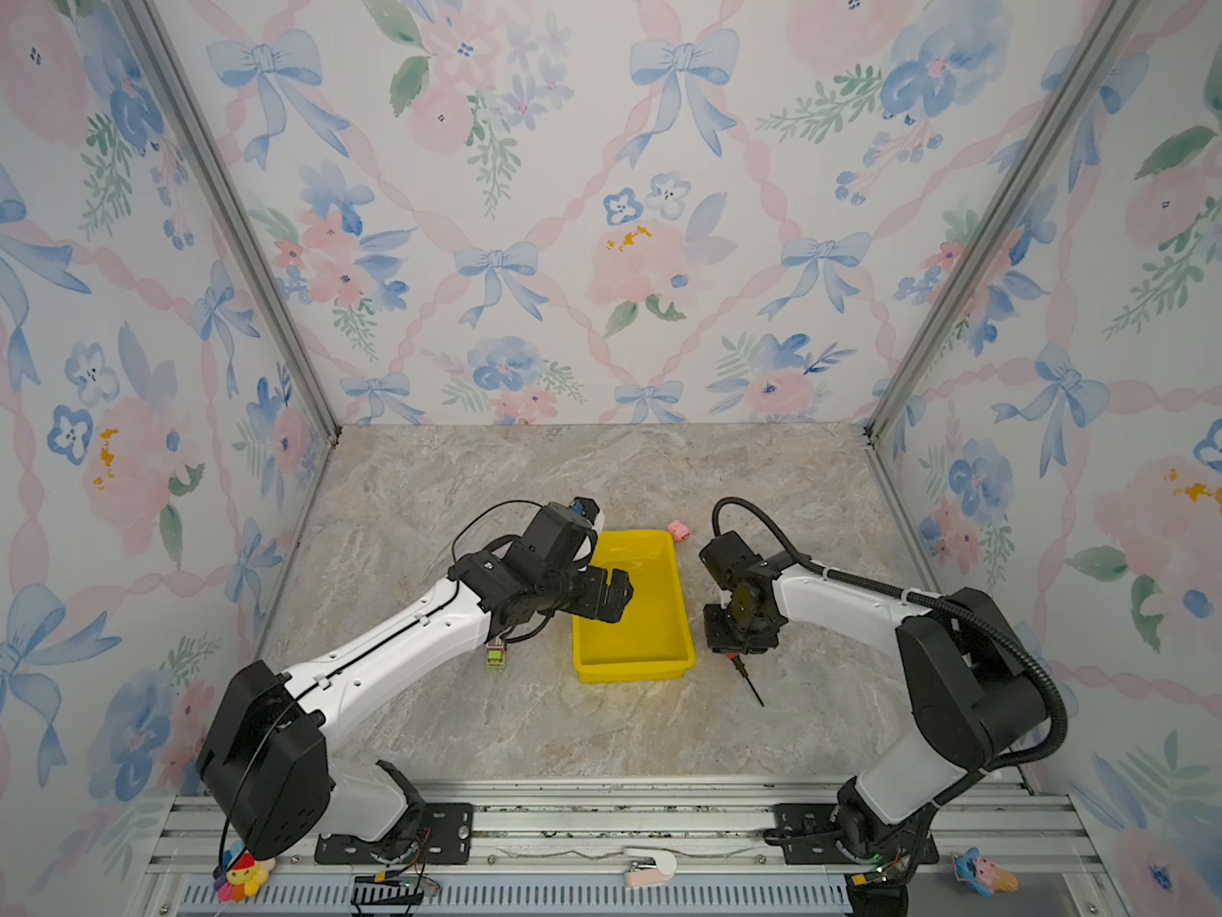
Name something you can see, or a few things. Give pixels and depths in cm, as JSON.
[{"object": "small green grey toy", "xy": [496, 649], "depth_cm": 88.9}, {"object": "aluminium front rail frame", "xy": [591, 842], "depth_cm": 75.9}, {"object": "blue pink small toy", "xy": [970, 866], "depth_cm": 70.6}]
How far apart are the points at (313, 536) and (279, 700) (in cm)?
66.7
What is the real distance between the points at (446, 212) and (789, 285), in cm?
59.8
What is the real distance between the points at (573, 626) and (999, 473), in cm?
72.4
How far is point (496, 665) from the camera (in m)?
0.90
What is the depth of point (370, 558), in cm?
102.5
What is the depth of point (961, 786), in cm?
55.1
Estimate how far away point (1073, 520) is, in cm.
77.3
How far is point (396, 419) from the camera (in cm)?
124.5
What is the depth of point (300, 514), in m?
1.15
